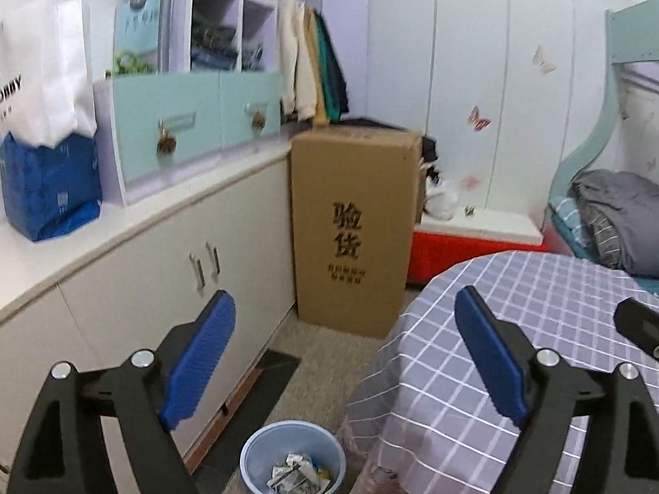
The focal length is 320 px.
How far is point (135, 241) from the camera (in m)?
0.528
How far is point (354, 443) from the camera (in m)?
0.549
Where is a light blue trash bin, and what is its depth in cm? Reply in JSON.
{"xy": [270, 444], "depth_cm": 64.3}
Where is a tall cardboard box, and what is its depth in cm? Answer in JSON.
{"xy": [354, 178], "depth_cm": 107.4}
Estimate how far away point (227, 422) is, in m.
0.851
